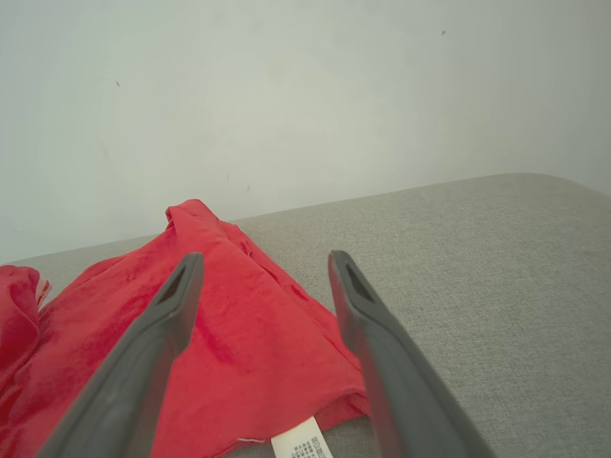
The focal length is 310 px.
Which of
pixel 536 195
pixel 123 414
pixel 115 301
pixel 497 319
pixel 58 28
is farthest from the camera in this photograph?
pixel 58 28

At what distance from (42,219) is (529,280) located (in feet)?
2.913

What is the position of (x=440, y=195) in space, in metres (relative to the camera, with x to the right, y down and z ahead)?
(0.179, -0.044, 0.435)

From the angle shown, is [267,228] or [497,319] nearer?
[497,319]

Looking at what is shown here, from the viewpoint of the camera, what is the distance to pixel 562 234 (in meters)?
0.309

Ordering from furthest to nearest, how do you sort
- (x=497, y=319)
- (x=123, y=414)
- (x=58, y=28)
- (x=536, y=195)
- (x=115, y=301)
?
(x=58, y=28), (x=536, y=195), (x=115, y=301), (x=497, y=319), (x=123, y=414)

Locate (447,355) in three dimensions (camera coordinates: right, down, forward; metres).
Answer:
(0.094, 0.084, 0.206)

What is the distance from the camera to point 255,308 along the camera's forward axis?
241 mm

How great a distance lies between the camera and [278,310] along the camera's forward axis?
0.232 meters

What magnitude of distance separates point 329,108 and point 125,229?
1.677ft

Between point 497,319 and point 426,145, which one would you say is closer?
point 497,319

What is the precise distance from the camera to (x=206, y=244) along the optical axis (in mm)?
304

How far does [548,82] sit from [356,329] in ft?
2.263

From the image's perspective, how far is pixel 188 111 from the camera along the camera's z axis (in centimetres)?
58.3

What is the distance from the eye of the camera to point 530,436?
16.0 centimetres

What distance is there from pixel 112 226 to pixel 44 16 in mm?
403

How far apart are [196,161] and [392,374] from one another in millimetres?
623

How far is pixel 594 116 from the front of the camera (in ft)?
1.940

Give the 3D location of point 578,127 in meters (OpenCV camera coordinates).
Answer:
(0.492, -0.182, 0.599)

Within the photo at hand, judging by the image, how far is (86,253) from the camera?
0.461 meters

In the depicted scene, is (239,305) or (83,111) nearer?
(239,305)

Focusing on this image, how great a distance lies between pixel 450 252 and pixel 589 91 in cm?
51.6

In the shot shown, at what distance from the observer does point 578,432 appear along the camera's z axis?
15.8cm
